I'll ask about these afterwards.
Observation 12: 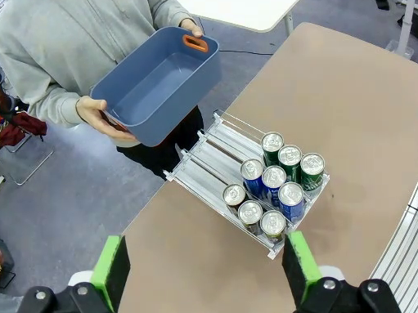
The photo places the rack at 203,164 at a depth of 0.831 m.
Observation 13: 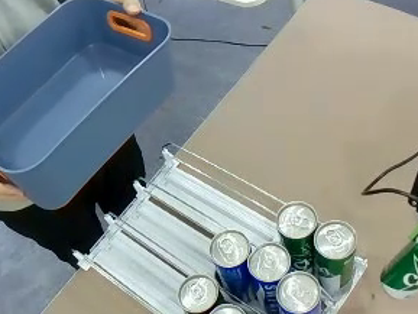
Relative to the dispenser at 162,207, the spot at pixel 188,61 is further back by 1.529 m.
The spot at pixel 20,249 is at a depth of 1.926 m.
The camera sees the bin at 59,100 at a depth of 0.739 m.
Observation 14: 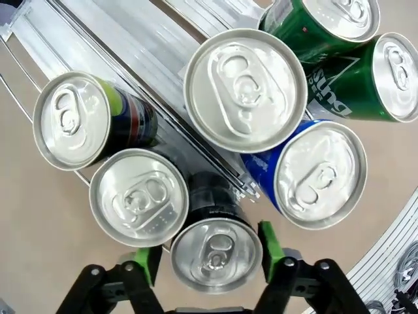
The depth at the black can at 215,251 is 0.122 m.
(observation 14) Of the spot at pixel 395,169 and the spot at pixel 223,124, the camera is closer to the spot at pixel 223,124.
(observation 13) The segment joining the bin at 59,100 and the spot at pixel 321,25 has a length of 0.564 m.
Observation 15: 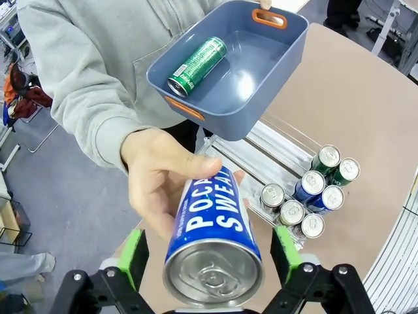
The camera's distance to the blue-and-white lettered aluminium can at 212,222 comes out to 0.123 m.
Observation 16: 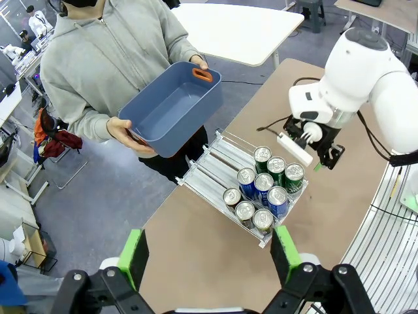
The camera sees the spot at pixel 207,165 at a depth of 0.845 m.
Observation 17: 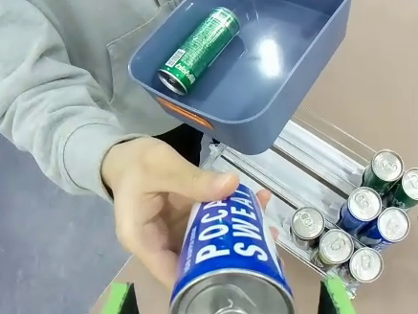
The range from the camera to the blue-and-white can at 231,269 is 0.139 m.
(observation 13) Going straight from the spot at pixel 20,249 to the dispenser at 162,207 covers 1.294 m.
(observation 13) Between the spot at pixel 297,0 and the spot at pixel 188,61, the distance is 1.014 m.
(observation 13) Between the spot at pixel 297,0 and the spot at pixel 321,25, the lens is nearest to the spot at pixel 321,25.
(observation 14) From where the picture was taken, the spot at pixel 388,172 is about 0.256 m away.
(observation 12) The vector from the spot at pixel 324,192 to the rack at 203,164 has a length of 0.340 m.
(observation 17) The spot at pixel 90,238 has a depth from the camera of 1.642 m.
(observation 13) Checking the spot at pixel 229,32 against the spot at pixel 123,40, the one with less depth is the spot at pixel 123,40.
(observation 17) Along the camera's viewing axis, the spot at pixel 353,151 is 0.640 m out.
